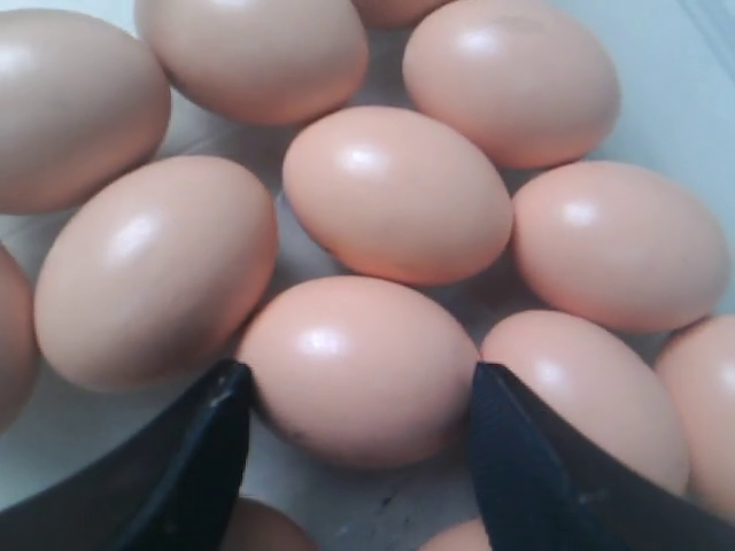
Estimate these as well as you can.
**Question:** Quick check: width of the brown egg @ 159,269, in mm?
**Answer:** 52

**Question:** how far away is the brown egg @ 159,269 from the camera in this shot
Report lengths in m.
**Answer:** 0.103

